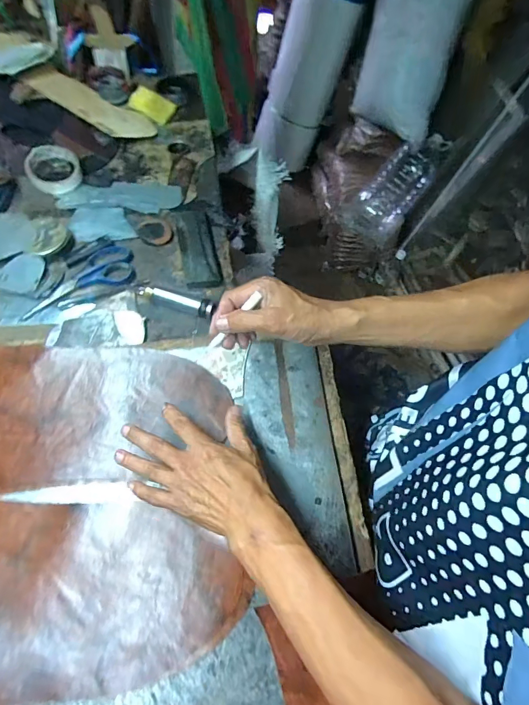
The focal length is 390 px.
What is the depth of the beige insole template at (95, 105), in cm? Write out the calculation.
Edge pixels: (27, 73), (149, 138)
True size parallel to the image plane ≈ 26.8 cm
Size in pixels = √((149 - 27)² + (138 - 73)²) = 138 px
Depth = focal length · true size / size in pixels = 390 · 26.8 / 138 = 75.7 cm
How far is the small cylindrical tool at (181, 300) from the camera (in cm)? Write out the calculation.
Edge pixels: (136, 291), (215, 311)
True size parallel to the image plane ≈ 11.7 cm
Size in pixels = √((215 - 136)² + (311 - 291)²) = 81 px
Depth = focal length · true size / size in pixels = 390 · 11.7 / 81 = 56.3 cm
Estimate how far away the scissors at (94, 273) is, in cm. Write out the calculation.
Edge pixels: (23, 315), (136, 275)
True size parallel to the image plane ≈ 17.9 cm
Size in pixels = √((136 - 23)² + (315 - 275)²) = 120 px
Depth = focal length · true size / size in pixels = 390 · 17.9 / 120 = 58.2 cm
